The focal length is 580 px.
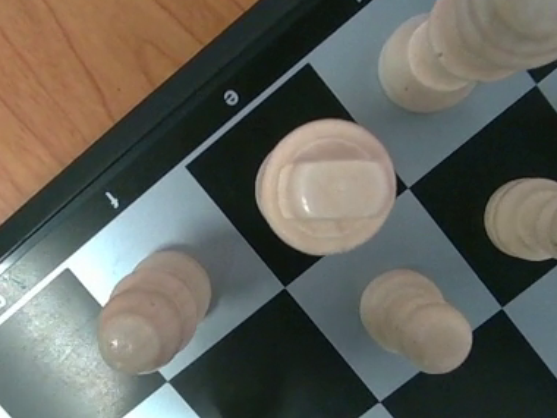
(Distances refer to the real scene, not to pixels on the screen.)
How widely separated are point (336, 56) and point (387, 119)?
0.016 m

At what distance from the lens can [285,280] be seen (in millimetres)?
117

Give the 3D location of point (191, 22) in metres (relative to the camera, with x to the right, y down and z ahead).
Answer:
(-0.020, -0.041, 0.130)

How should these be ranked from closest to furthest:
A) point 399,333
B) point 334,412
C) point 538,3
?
point 538,3
point 399,333
point 334,412

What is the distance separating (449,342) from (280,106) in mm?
55

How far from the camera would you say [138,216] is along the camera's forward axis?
4.52 inches

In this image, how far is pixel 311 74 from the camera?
4.52 inches

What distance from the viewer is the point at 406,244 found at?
0.385 feet

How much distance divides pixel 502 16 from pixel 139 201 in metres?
0.073

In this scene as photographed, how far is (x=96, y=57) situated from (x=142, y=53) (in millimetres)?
11

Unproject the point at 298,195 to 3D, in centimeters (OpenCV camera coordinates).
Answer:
(0.2, -0.1, 6.2)

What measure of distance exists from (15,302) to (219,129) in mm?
55

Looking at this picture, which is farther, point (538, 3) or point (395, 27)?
point (395, 27)

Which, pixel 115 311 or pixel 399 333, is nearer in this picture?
pixel 115 311

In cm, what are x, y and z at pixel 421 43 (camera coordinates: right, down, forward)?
(2.3, -2.7, 9.8)

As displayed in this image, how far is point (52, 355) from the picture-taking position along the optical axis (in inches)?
4.55

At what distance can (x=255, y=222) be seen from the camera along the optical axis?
116 mm

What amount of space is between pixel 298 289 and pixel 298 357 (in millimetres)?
14

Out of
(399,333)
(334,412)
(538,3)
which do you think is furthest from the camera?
(334,412)

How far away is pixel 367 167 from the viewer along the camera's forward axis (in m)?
0.062

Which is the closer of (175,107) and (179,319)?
(179,319)

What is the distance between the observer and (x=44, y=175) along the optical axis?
0.427ft

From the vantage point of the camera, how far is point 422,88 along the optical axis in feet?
0.341
